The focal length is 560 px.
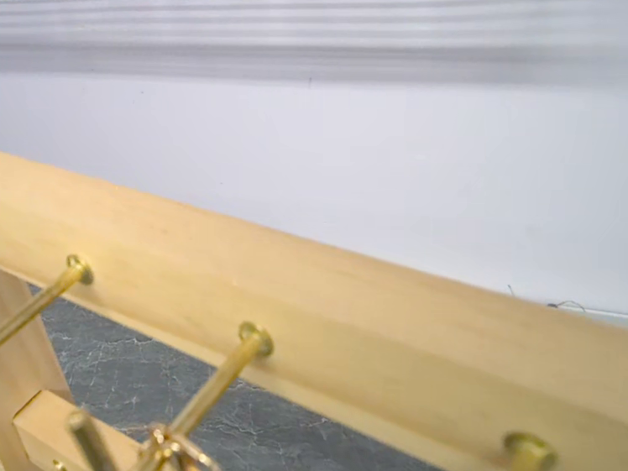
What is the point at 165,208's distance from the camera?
0.332ft

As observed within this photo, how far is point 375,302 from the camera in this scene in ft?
0.269

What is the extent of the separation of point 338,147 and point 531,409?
42.5 centimetres

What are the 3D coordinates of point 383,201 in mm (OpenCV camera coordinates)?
(54, -27, 502)

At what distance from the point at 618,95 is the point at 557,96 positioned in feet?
0.118

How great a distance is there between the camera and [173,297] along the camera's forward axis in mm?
94

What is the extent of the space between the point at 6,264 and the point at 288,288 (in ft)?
0.233

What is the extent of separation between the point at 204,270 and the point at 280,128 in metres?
0.412

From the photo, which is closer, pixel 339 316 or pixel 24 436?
pixel 339 316

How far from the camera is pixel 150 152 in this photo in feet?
1.733

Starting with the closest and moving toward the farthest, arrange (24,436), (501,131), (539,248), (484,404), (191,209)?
(484,404)
(191,209)
(24,436)
(501,131)
(539,248)

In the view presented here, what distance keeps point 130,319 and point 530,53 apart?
0.394 m

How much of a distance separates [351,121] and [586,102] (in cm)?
16.3

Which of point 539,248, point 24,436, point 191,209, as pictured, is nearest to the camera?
point 191,209

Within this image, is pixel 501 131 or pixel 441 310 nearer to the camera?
pixel 441 310

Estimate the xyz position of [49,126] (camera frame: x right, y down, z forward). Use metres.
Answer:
(-0.270, -0.104, 0.538)

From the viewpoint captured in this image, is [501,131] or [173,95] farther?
[173,95]

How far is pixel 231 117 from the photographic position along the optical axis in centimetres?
49.5

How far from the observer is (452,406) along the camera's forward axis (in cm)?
7.7

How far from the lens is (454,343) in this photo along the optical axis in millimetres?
76

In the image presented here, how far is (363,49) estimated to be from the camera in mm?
448

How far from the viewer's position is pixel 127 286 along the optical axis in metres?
0.099

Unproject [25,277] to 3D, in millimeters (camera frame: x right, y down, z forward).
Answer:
(-63, 8, 114)
